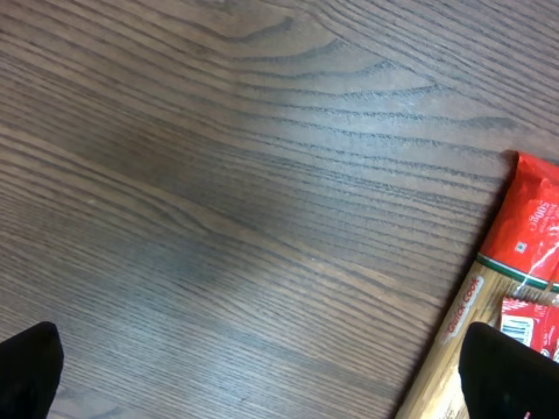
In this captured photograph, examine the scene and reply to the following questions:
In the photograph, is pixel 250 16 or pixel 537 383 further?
pixel 250 16

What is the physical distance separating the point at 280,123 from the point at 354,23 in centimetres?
7.0

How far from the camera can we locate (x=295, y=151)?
232 millimetres

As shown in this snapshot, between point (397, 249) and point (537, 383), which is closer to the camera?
point (537, 383)

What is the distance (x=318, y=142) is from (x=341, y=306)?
110mm

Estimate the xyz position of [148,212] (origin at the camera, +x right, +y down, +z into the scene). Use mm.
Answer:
(-83, 2, 235)

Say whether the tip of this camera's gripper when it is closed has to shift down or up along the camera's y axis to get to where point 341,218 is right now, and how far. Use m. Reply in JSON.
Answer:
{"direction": "up", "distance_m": 0.028}

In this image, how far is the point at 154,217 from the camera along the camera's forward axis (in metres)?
0.235

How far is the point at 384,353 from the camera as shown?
0.266m

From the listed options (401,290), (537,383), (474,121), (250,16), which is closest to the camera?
(537,383)

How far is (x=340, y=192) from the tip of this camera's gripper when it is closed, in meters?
0.158

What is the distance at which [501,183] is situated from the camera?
0.244 metres

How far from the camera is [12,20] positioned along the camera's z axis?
8.08 inches

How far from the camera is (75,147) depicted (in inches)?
8.77

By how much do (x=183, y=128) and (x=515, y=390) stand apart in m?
0.201

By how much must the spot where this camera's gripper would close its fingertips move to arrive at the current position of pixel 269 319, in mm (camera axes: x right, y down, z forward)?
(0, 40, 161)

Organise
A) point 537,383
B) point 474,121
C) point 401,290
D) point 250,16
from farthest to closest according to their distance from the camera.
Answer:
point 401,290 → point 474,121 → point 250,16 → point 537,383

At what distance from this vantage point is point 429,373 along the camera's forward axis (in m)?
0.253

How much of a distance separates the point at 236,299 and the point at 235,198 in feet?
0.225

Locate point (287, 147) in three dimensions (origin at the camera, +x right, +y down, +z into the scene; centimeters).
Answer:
(0.4, -3.8, 23.1)

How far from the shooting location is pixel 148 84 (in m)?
0.218

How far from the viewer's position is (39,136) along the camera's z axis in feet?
0.722

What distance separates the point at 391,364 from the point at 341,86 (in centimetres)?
19.1

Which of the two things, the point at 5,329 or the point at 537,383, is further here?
the point at 5,329

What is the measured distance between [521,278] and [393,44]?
6.04 inches

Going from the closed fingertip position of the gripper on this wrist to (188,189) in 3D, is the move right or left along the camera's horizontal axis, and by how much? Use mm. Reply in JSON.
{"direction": "left", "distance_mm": 50}

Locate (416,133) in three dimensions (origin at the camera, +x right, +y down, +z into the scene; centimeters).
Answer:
(8.2, -4.6, 23.4)
